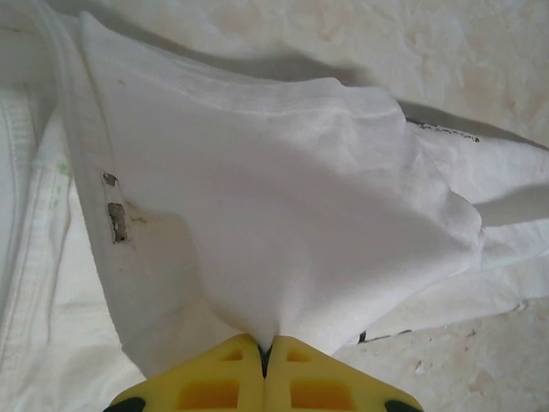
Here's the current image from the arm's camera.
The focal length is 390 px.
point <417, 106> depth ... 31.4cm
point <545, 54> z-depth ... 41.0cm
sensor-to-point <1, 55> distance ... 16.7cm
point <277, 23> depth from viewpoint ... 24.1cm
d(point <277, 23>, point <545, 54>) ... 32.8cm
